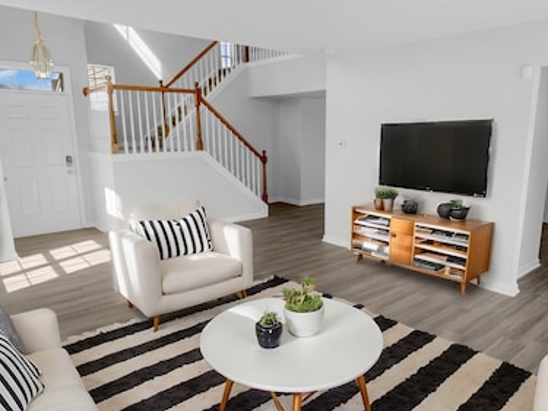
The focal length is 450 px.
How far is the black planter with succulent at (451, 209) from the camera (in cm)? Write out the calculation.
Opposite edges: (436, 209), (469, 209)
True size ≈ 32.3 cm
Apparent size = 469 - 436 = 33 px
Depth = focal length · true size / apparent size = 450 · 32.3 / 33 = 440.5 cm
